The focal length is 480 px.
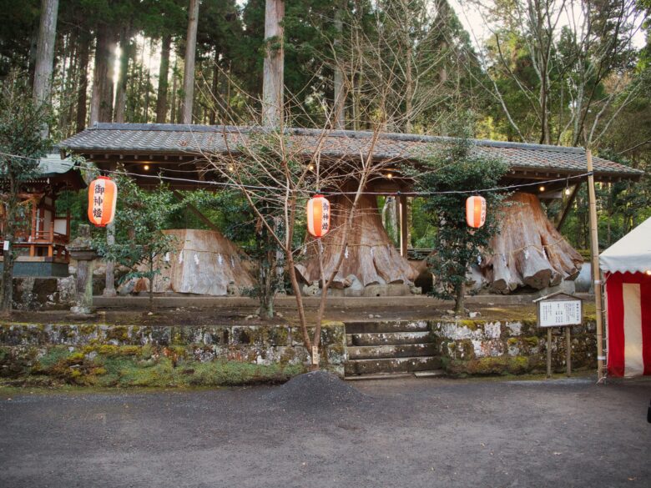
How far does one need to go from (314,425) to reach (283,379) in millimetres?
1828

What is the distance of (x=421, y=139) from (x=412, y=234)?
1379 centimetres

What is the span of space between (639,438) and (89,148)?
998 cm

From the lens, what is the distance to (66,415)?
5.31m

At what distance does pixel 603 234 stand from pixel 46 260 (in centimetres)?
1778

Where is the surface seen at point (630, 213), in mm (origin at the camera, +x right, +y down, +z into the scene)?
(9449, -931, 14766)

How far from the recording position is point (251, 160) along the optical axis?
7.63 meters

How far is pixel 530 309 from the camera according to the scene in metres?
10.2

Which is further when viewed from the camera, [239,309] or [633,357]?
[239,309]

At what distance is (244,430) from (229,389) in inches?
70.2

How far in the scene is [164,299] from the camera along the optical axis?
10.2 metres

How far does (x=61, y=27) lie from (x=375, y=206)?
14.1m

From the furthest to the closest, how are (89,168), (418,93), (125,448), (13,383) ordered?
(418,93)
(89,168)
(13,383)
(125,448)

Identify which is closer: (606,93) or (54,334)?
(54,334)

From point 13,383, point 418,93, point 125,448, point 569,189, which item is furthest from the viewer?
point 569,189

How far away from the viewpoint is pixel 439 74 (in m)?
19.5

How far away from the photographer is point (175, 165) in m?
11.2

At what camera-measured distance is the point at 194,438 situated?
4664mm

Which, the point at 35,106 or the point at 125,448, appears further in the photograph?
the point at 35,106

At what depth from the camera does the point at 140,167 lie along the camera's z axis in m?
11.0

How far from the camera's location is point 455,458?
4211mm

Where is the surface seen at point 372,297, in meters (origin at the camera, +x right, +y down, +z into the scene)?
(1.11, 1.26, 11.22)

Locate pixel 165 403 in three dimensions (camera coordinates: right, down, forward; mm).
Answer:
(-1971, 1966, 5879)
